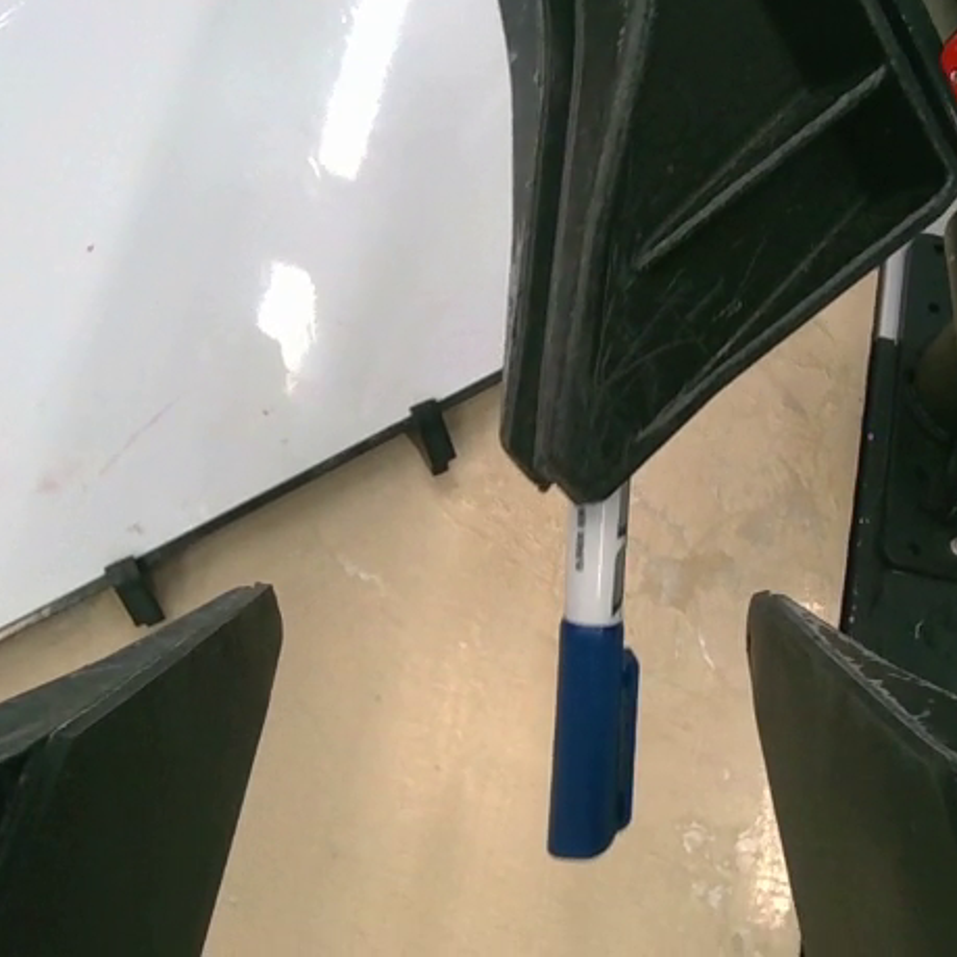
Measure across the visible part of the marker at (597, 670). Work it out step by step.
True size ≈ 5.9 cm
Endpoints: (587, 857), (608, 497)
Size in pixels = √((608 - 587)² + (857 - 497)²) = 361 px
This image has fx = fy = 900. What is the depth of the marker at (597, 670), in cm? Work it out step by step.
Depth = focal length × true size / size in pixels = 900 × 5.9 / 361 = 14.7 cm
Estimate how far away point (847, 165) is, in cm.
14.8
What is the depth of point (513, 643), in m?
0.422
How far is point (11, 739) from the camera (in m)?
0.083
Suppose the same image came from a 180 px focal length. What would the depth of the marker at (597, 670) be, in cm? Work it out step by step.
Depth = focal length × true size / size in pixels = 180 × 5.9 / 361 = 2.9 cm
